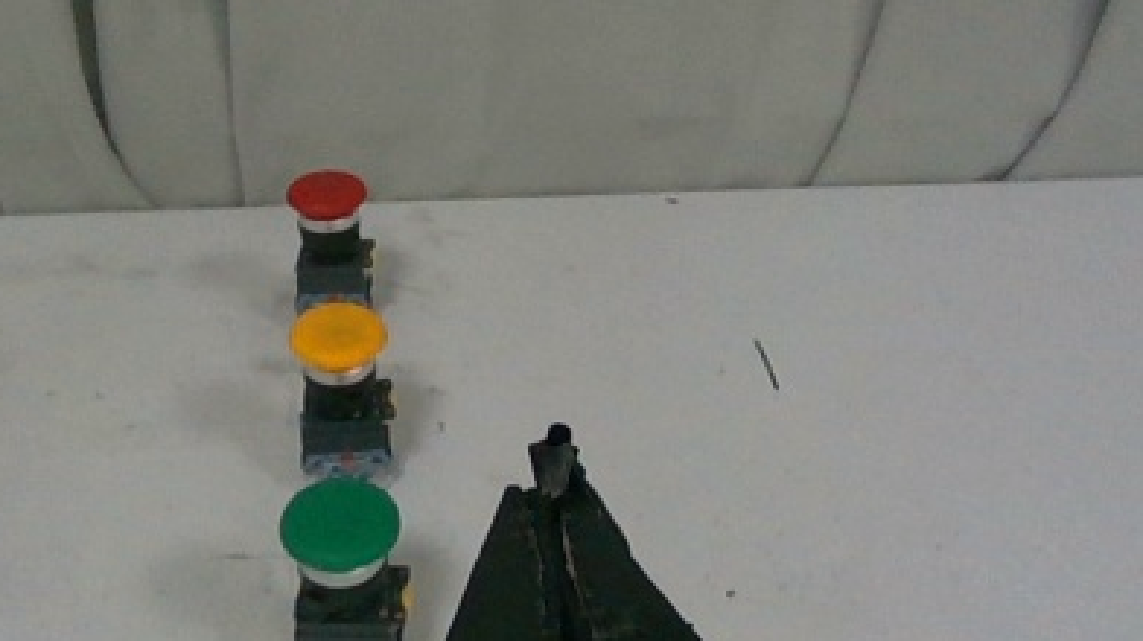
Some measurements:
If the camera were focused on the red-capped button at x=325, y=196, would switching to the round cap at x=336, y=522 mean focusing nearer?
Yes

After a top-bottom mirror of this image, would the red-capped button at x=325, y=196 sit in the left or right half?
Left

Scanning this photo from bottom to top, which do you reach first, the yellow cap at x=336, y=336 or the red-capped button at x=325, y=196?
The yellow cap

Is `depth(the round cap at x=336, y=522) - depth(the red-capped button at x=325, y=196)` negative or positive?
Negative

